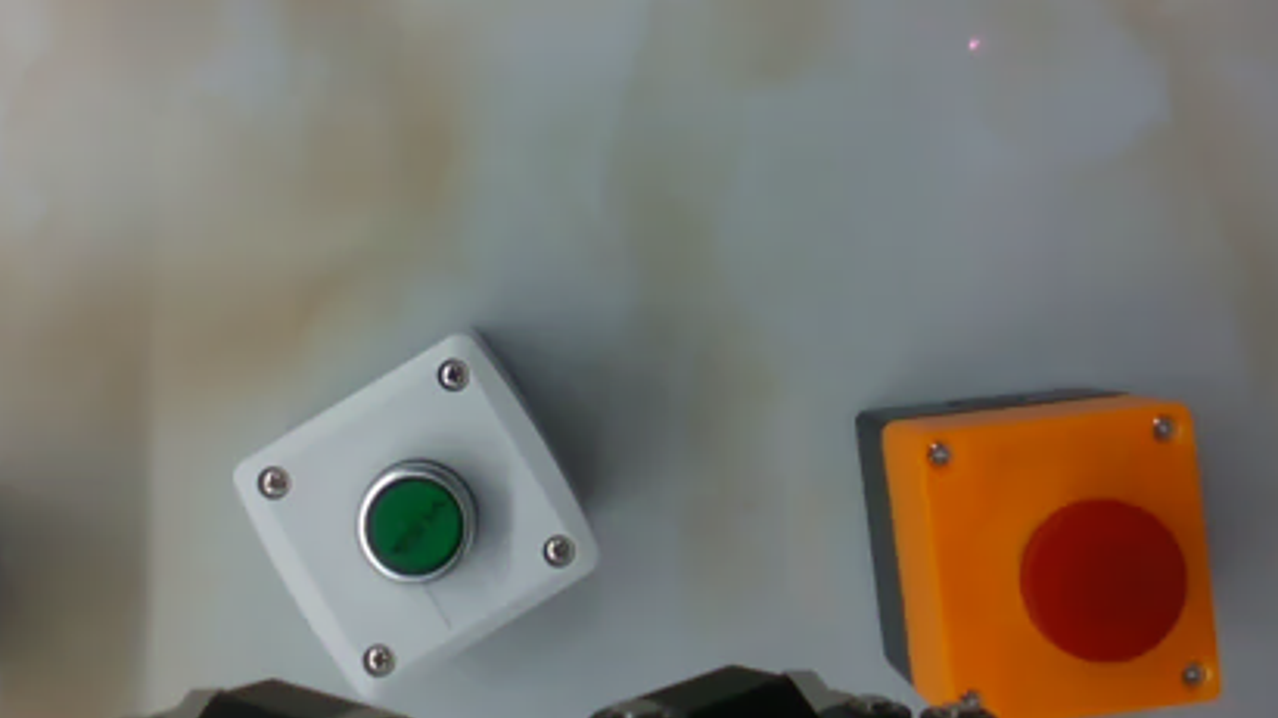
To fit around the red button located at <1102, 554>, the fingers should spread 39 millimeters.
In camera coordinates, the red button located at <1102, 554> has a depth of 341 millimeters.
